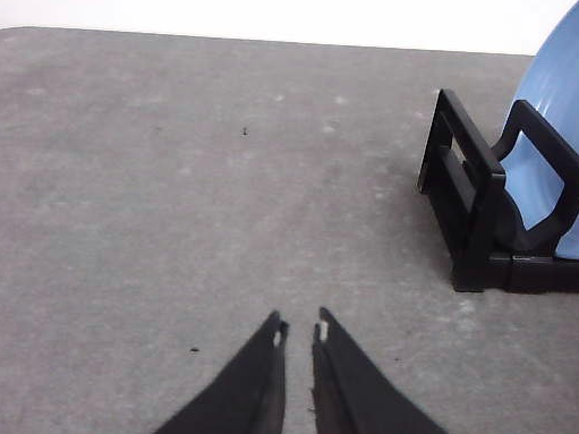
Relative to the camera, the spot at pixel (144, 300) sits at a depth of 28.4 cm.
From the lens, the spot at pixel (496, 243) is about 30.2 cm away.
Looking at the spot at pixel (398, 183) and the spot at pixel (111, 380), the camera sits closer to the spot at pixel (111, 380).
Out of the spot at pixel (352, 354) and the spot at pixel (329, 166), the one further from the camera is the spot at pixel (329, 166).
